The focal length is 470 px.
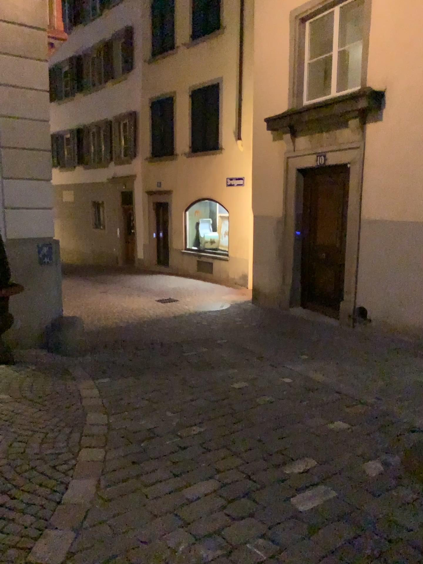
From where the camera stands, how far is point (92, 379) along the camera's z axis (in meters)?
4.37

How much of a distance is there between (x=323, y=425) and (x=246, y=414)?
0.58 metres

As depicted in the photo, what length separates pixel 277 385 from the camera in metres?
4.19

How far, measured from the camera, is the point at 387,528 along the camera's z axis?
215 cm

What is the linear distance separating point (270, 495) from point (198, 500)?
376 millimetres

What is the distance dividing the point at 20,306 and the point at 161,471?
2796 millimetres

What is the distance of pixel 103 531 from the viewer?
2.14m

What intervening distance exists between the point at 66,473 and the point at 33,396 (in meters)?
1.31

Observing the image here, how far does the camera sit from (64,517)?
7.30ft

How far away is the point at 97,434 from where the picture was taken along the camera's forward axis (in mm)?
3174

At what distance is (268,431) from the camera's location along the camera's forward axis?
3.22 meters

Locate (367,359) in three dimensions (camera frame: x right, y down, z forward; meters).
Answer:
(1.66, 0.88, 4.95)

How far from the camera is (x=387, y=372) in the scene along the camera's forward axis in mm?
4527

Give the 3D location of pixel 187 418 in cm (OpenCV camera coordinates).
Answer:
(-17, 106, 348)

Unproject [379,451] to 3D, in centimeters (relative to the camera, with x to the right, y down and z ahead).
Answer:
(105, 110, 293)

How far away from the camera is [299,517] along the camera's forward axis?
2.23 metres
